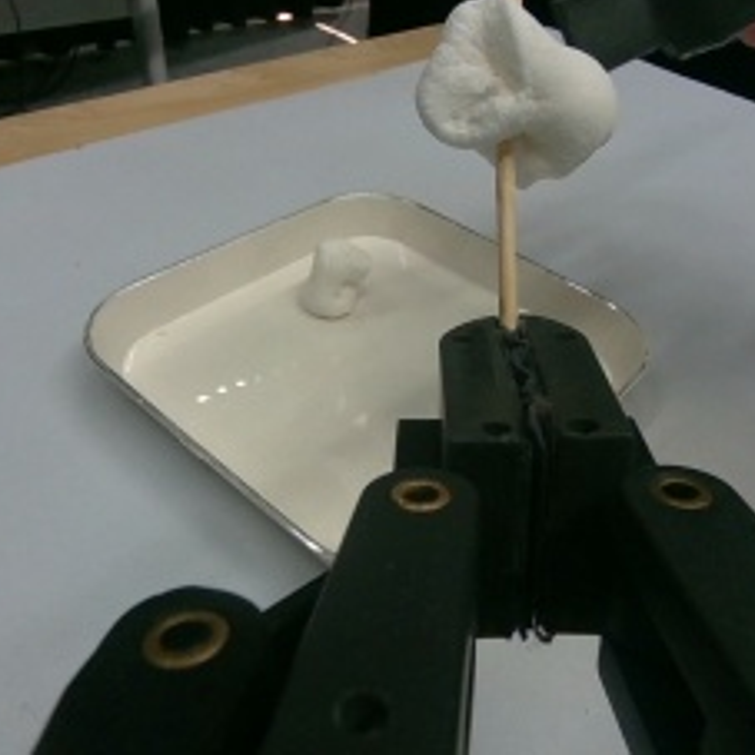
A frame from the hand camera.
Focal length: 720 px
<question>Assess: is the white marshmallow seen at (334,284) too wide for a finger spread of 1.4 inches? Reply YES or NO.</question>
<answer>NO.</answer>
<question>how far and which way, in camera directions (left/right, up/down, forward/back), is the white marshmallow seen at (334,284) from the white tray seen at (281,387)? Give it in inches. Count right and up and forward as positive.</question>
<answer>(+0.6, +1.5, +0.9)</answer>
